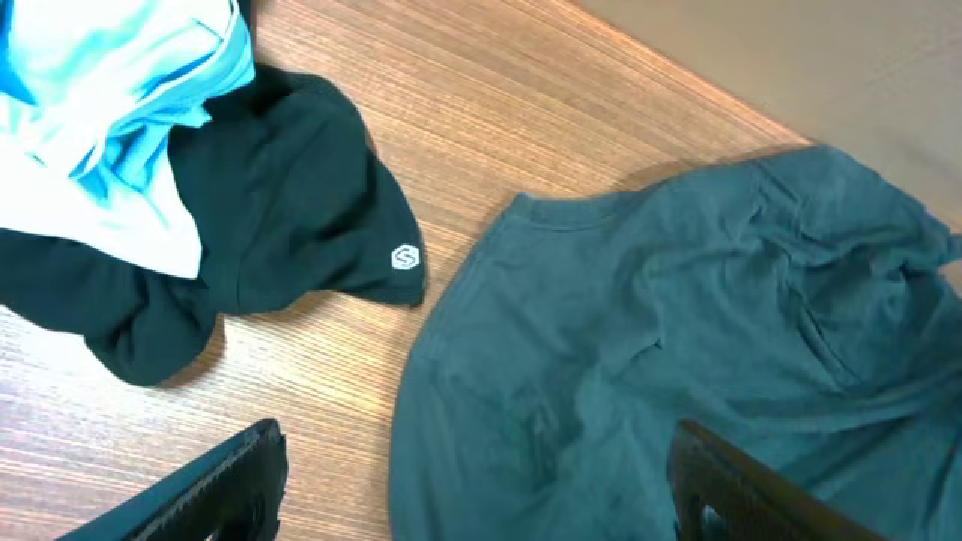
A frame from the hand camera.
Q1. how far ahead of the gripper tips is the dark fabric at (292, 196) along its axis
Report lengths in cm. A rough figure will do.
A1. 21 centimetres

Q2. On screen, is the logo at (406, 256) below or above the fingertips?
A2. above

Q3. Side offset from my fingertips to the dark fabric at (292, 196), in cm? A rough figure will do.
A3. left 11 centimetres

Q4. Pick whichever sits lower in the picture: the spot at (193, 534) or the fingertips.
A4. the spot at (193, 534)

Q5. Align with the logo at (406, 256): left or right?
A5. left

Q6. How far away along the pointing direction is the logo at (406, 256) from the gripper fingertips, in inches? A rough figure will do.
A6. 9 inches

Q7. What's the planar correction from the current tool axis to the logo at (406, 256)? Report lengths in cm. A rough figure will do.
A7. left 5 centimetres and down 6 centimetres

